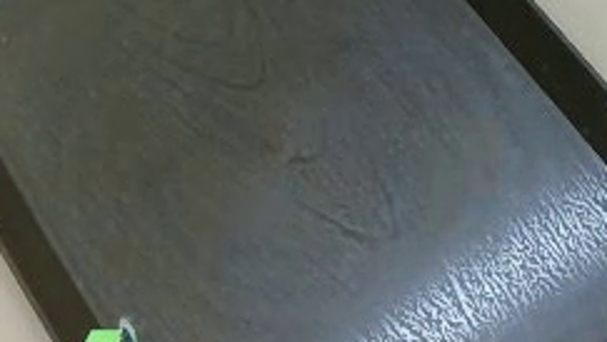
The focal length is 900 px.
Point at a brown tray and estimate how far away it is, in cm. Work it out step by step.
Pixel: (256, 118)
Endpoints: (128, 319), (526, 0)
Span in pixels = √((526 − 128)² + (319 − 0)²) = 510 px
Actual span ≈ 25.8 cm
Distance from the camera = focal length × actual span / span in pixels = 900 × 25.8 / 510 = 45.5 cm
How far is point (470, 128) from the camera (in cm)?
45.3
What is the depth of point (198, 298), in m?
0.428
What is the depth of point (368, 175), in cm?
44.7
